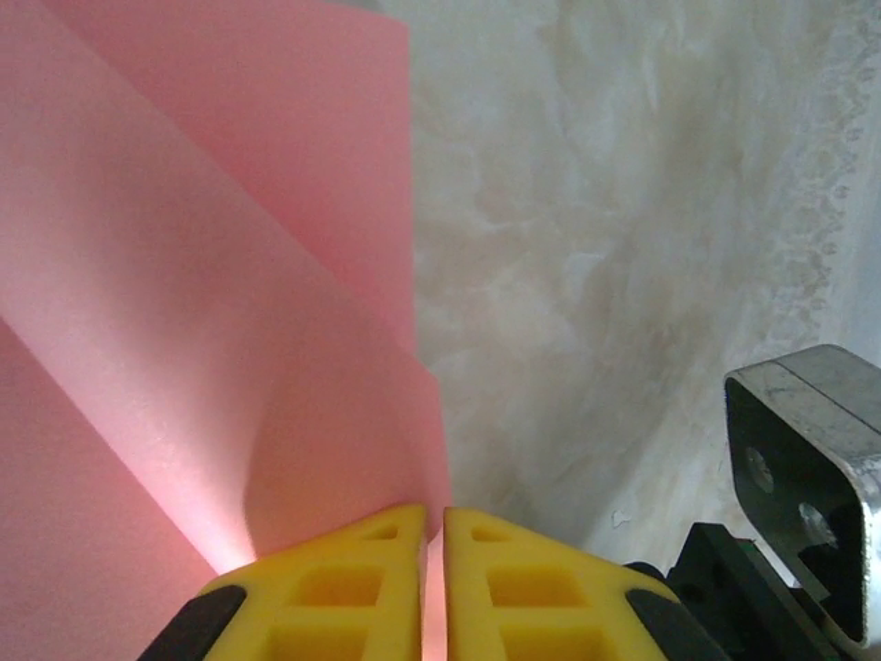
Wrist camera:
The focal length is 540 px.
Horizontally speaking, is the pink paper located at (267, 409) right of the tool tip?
nope
